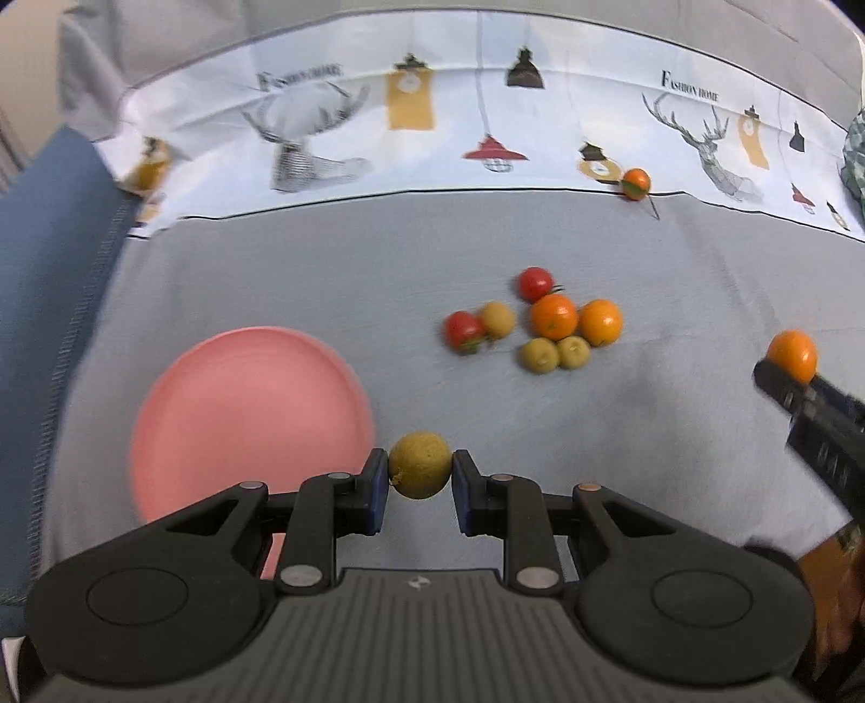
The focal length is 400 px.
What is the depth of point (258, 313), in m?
0.34
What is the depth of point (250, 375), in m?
0.30
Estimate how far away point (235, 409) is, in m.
0.29
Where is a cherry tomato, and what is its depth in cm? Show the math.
Pixel: (464, 330)
Opposite edges: (445, 322), (481, 341)
Span in pixels = √((481 − 445)² + (341 − 322)²) = 41 px
Actual span ≈ 3.2 cm
Depth = focal length × actual span / span in pixels = 400 × 3.2 / 41 = 31.2 cm
